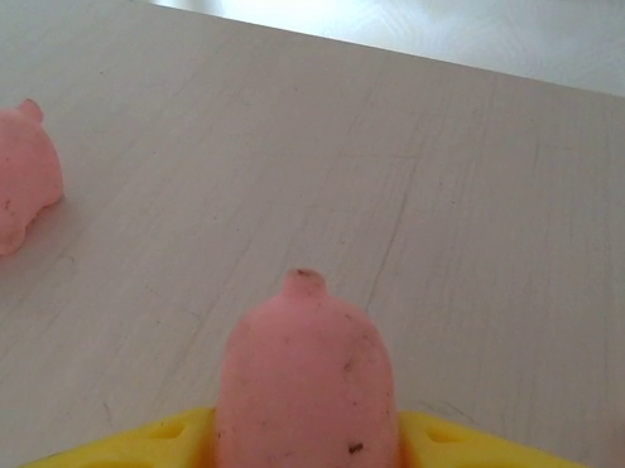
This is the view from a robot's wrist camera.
Prompt: Which has the larger distance to the camera, pixel 23,210 or pixel 254,351? Reply in plain English.
Response: I'd go with pixel 23,210.

Prompt: Looking at this photo, would you say the pink pig at 303,379 is nearer to the camera than pixel 263,115? (yes/no)
Response: Yes

Prompt: What depth does the camera see pixel 241,81 at? Reply in plain English.
Response: I'd estimate 0.183 m.

Prompt: How far is the pink pig at 303,379 from pixel 365,395? Reply in plain English.
Response: They're about 0.010 m apart.

Prompt: Which is at a greater distance from the camera, pixel 181,350 or pixel 365,395? Reply in plain English.
Response: Pixel 181,350.

